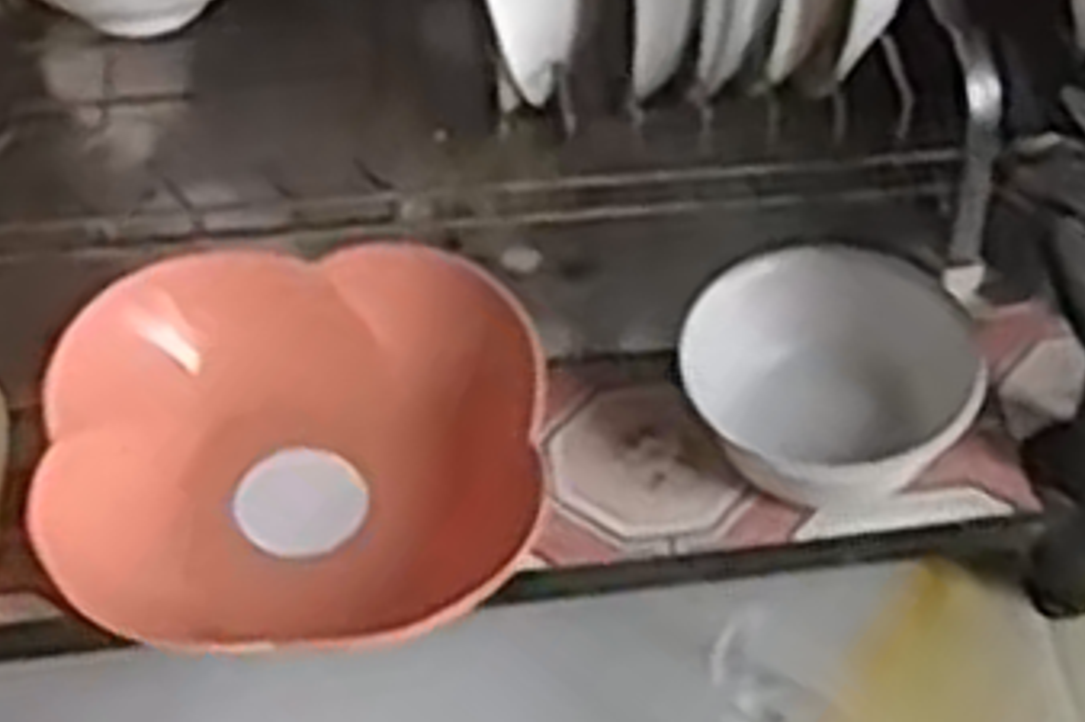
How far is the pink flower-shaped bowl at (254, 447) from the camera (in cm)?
78.5
